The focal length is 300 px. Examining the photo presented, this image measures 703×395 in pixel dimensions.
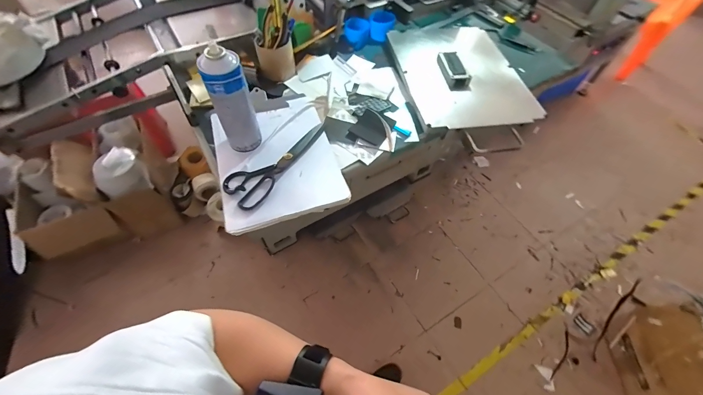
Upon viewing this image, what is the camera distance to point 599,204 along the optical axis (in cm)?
169.2

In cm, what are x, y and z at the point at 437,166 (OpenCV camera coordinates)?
(50.7, -18.3, 178.8)

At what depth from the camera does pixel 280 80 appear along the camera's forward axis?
73.4 cm

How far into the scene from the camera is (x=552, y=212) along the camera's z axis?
64.83 inches

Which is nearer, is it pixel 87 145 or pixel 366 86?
pixel 366 86

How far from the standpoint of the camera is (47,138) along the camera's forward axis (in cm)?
72.1

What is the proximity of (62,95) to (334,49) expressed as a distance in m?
0.618

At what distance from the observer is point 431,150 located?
1.560m

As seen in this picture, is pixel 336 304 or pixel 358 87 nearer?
pixel 358 87

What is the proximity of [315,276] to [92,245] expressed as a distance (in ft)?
3.404

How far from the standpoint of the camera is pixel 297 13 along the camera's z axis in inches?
30.68

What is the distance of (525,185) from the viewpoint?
1790 millimetres

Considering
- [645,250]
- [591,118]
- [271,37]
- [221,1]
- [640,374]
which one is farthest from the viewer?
[591,118]

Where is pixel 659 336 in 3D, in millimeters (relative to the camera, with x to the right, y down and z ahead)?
(1128, 510, 1107)

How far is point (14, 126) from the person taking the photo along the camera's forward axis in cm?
65.5

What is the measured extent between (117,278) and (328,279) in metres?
1.002

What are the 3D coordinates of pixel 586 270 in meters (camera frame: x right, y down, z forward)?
(1.136, 0.353, 1.466)

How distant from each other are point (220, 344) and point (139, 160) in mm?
1237

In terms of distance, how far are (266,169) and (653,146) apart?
261.7 centimetres

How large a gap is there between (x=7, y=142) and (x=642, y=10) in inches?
111.18

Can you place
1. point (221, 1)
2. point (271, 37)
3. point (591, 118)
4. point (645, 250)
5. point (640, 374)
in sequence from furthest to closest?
point (591, 118), point (645, 250), point (640, 374), point (221, 1), point (271, 37)

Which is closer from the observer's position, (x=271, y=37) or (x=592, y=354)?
(x=271, y=37)

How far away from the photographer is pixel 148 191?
4.189ft
